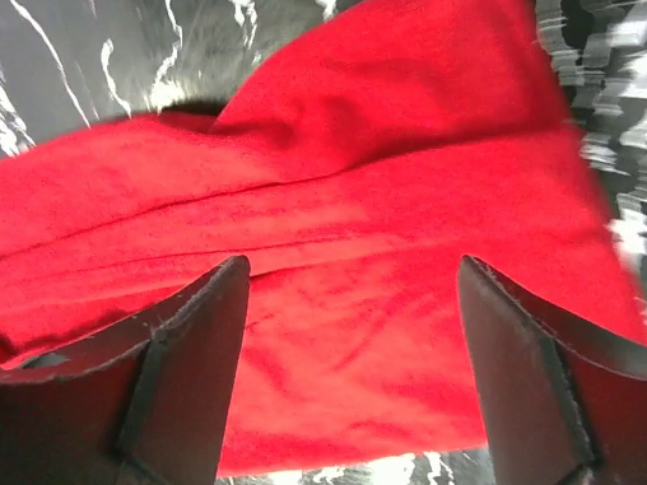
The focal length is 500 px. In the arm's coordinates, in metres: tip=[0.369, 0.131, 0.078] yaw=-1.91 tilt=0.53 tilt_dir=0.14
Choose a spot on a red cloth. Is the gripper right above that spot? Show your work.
Red cloth: pixel (399, 145)
Going straight down, the gripper lands at: (392, 193)
Error right in the picture ~ 0.001 m
Error up in the picture ~ 0.018 m
Picture right, in the arm's axes = (cos(yaw), sin(yaw)) = (cos(-1.91), sin(-1.91)) = (-0.333, -0.943)
Picture up, in the arm's axes = (-sin(yaw), cos(yaw)) = (0.943, -0.333)
Move = error right * picture right + error up * picture up = 0.001 * (-0.333, -0.943) + 0.018 * (0.943, -0.333) = (0.017, -0.007) m
Goal = tip + move = (0.369, 0.131) + (0.017, -0.007) = (0.386, 0.124) m
Length of the move = sqrt(0.017**2 + (-0.007)**2) = 0.018 m
Lined up (within 0.02 m)? 0.018 < 0.02, so yes
